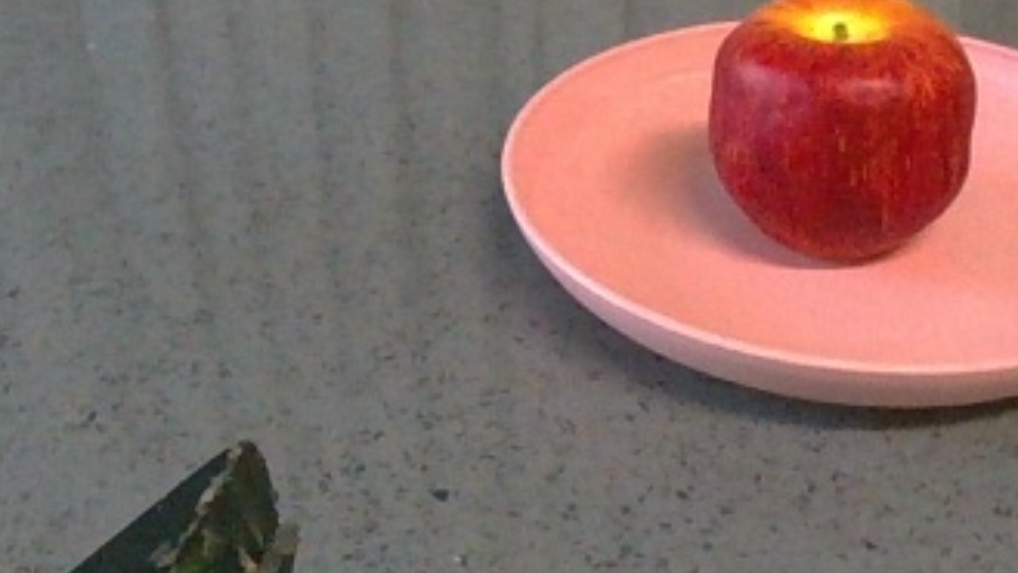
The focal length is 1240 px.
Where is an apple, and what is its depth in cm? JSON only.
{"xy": [843, 91], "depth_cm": 30.2}
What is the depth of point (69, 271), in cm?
34.3
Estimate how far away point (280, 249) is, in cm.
35.3
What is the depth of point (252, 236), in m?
0.359
